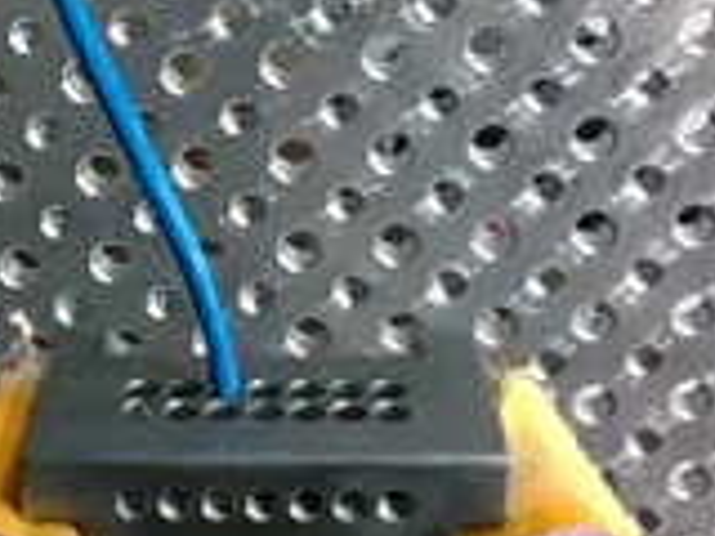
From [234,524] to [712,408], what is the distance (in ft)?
0.665

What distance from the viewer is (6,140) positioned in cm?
26.9

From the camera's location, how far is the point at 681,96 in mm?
269

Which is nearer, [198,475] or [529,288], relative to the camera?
[198,475]

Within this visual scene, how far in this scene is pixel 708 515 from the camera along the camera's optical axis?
1.011ft

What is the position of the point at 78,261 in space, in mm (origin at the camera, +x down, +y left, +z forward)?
(-1, 59, 280)

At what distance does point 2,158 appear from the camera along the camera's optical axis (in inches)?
10.66

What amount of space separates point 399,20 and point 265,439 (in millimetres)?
160

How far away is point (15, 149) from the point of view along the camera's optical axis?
27.0cm

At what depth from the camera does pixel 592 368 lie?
0.961ft

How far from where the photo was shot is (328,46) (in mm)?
263

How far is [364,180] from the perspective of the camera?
274 millimetres

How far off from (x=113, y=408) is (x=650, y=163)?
17.8 cm

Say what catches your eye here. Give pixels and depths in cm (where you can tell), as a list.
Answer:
- dark connector (265, 448): 11.4 cm
- blue cable (73, 2)

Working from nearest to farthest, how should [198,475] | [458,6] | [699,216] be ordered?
1. [198,475]
2. [458,6]
3. [699,216]

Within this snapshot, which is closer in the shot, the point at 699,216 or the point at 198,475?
the point at 198,475

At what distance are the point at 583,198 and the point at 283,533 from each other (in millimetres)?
174

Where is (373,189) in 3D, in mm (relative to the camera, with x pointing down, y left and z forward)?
(-16, -3, 275)
